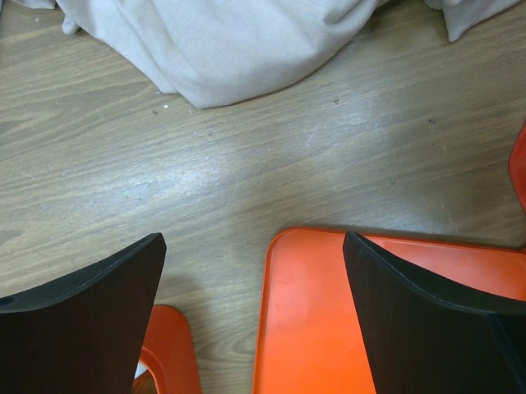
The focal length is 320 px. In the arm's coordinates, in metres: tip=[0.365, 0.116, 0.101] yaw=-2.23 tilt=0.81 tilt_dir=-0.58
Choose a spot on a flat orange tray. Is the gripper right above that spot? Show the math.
Flat orange tray: pixel (329, 312)
Where the gripper would land: (267, 218)
Error right in the image ≈ 0.043 m
Error up in the image ≈ -0.070 m
Image right, in the arm's axes = (cos(yaw), sin(yaw)) = (cos(-2.23), sin(-2.23)) = (-0.612, -0.790)
Image up, in the arm's axes = (-sin(yaw), cos(yaw)) = (0.790, -0.612)
Move = error right × image right + error up × image up = 0.043 × (-0.612, -0.790) + (-0.070) × (0.790, -0.612) = (-0.082, 0.009) m
New position = tip + move = (0.365, 0.116) + (-0.082, 0.009) = (0.283, 0.125) m
Distance to move = √((-0.082)² + 0.009²) = 0.082 m
Lined up (within 0.02 m)? 0.082 ≥ 0.02, so no
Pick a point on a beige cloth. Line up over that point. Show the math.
Beige cloth: pixel (229, 42)
Where the gripper would land: (267, 218)
Error right in the image ≈ -0.018 m
Error up in the image ≈ 0.110 m
Image right, in the arm's axes = (cos(yaw), sin(yaw)) = (cos(-2.23), sin(-2.23)) = (-0.612, -0.790)
Image up, in the arm's axes = (-sin(yaw), cos(yaw)) = (0.790, -0.612)
Move = error right × image right + error up × image up = -0.018 × (-0.612, -0.790) + 0.110 × (0.790, -0.612) = (0.098, -0.053) m
New position = tip + move = (0.365, 0.116) + (0.098, -0.053) = (0.463, 0.063) m
Distance to move = √(0.098² + (-0.053)²) = 0.111 m
Lined up before moving (within 0.02 m)? 0.111 ≥ 0.02, so no
